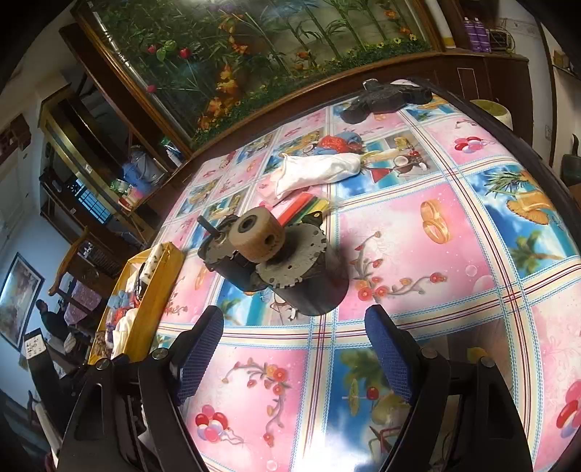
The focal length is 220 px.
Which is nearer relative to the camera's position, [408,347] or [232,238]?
[408,347]

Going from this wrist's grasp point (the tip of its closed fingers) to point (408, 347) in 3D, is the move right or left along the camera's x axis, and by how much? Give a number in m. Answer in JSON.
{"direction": "right", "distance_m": 0.043}

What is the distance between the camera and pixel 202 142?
4.553 ft

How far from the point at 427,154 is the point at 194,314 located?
0.38 m

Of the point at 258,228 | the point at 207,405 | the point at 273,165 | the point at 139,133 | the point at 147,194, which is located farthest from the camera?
the point at 147,194

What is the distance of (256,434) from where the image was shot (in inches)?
5.57

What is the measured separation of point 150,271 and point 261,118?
1.18 metres

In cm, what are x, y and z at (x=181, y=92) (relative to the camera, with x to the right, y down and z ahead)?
(-76.5, -105.8, 109.5)

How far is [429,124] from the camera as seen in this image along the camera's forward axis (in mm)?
271

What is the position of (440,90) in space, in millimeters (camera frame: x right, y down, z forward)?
(327, -355, 325)

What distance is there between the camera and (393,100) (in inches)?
13.13

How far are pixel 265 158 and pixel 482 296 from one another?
49.1 cm

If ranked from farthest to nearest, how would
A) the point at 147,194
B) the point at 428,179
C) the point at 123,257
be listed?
the point at 123,257, the point at 147,194, the point at 428,179

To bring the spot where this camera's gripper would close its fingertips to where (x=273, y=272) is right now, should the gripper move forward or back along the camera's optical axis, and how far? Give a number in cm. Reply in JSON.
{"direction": "forward", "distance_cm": 4.2}

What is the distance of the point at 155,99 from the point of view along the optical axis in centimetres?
110.7

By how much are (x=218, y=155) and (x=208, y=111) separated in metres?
0.33

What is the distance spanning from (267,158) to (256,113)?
3.004 ft

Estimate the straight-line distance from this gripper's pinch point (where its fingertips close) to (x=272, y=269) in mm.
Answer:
54

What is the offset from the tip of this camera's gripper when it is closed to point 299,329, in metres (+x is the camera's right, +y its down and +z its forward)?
(0.003, 0.036, 0.063)

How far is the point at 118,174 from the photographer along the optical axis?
5.459ft

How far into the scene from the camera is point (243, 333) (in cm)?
22.0

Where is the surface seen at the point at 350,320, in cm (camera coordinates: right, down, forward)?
(4.6, 5.9, 17.4)

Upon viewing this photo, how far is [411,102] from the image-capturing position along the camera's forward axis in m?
0.33

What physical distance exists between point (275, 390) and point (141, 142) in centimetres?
195.5

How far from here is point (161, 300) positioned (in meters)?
0.32

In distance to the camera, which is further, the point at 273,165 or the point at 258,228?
the point at 273,165

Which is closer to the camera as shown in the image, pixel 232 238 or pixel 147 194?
pixel 232 238
